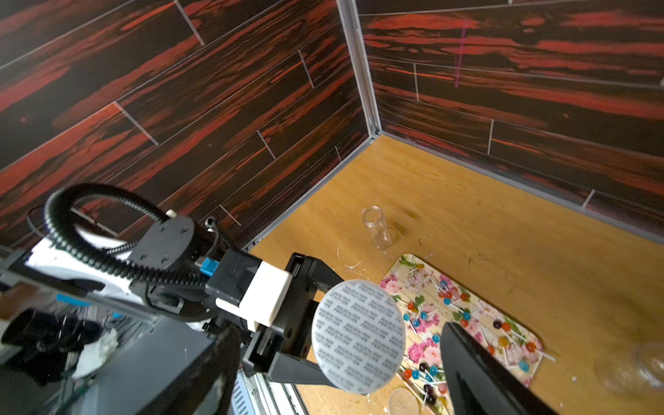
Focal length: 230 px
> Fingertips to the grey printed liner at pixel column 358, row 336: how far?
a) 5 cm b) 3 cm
b)
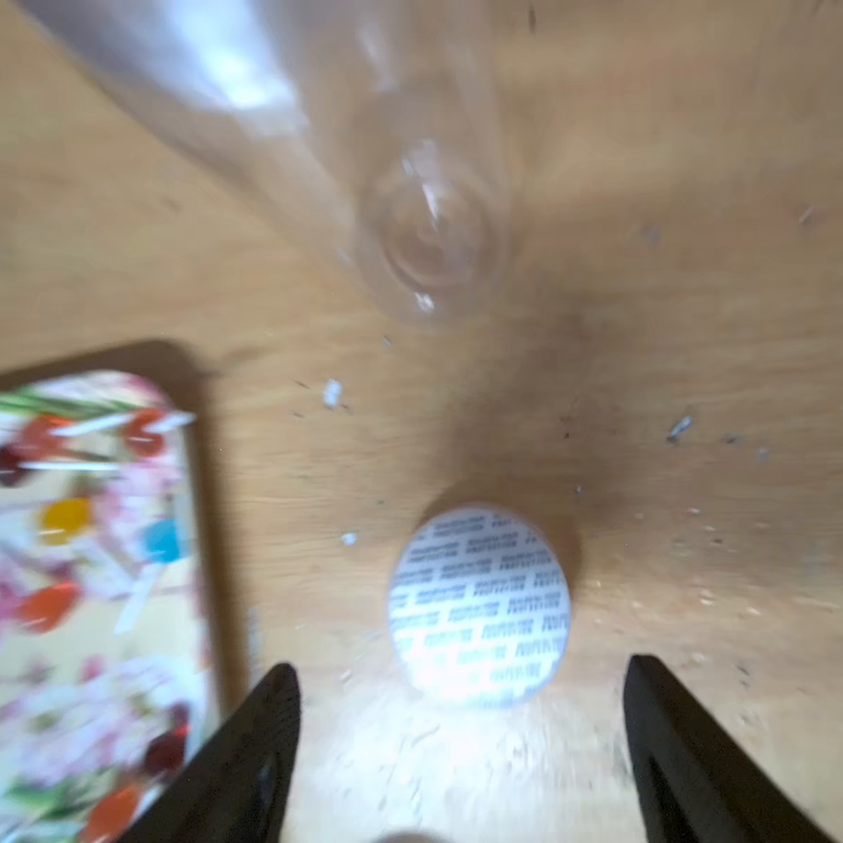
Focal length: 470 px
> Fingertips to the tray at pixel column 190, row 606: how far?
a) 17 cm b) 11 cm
b)
